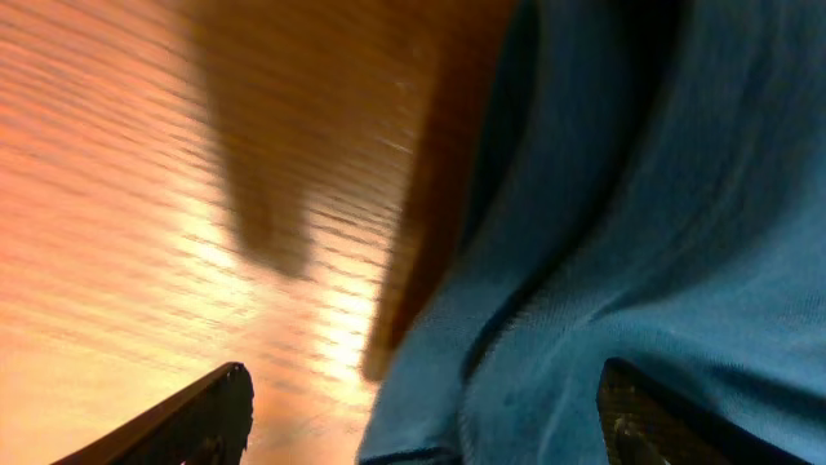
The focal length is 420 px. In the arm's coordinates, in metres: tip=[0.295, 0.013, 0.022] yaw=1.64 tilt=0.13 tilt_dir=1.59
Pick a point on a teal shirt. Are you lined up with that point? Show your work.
Teal shirt: pixel (671, 233)
Spot straight below the gripper: (398, 294)
Error right in the picture ≈ 0.078 m
Error up in the picture ≈ 0.021 m
Picture right, in the arm's axes = (cos(yaw), sin(yaw)) = (cos(1.64), sin(1.64)) = (-0.069, 0.998)
Picture up, in the arm's axes = (-sin(yaw), cos(yaw)) = (-0.998, -0.069)
Move = error right · picture right + error up · picture up = 0.078 · (-0.069, 0.998) + 0.021 · (-0.998, -0.069) = (-0.026, 0.076) m
Goal = tip + move = (0.295, 0.013) + (-0.026, 0.076) = (0.269, 0.089) m
Distance to move = √((-0.026)² + 0.076²) = 0.080 m
Lined up (within 0.02 m)? 0.080 ≥ 0.02, so no
